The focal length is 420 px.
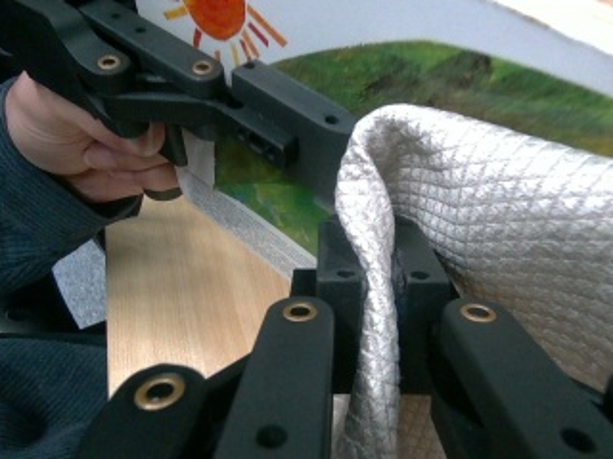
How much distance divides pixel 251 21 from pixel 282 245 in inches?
3.38

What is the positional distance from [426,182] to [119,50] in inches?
3.47

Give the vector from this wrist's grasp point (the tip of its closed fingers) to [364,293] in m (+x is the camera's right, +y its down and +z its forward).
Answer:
(-0.002, 0.006, -0.033)

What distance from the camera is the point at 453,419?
0.068 metres

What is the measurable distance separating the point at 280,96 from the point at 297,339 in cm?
5.9

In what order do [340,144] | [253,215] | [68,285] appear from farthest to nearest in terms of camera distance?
[68,285]
[253,215]
[340,144]

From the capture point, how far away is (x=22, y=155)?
187 millimetres

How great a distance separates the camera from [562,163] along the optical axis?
0.284ft

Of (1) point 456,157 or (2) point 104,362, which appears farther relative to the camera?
(2) point 104,362

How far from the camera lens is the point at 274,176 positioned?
0.139 metres

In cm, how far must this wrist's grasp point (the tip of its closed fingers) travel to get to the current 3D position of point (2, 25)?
11.7

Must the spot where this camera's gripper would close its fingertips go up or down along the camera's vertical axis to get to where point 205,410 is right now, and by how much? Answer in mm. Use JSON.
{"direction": "down", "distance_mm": 19}

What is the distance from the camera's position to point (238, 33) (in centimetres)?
10.4

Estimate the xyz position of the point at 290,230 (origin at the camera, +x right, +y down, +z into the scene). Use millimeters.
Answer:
(-6, 0, 155)

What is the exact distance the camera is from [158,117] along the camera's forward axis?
11.0 centimetres

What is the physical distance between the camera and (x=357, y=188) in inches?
3.37

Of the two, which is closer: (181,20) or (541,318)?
(541,318)

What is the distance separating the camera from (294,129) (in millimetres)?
100

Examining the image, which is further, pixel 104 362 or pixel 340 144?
pixel 104 362

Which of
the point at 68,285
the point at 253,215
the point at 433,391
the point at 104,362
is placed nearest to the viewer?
the point at 433,391

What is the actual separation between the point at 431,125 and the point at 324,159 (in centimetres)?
2.9

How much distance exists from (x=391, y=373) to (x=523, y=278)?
35mm

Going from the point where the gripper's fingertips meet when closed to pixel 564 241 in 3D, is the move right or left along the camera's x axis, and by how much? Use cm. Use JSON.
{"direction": "right", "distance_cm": 4.1}

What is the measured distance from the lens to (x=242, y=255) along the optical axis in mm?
289

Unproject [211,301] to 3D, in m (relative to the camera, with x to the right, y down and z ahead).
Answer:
(-0.060, 0.046, 0.267)

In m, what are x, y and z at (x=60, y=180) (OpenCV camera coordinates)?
(-0.118, -0.023, 0.203)
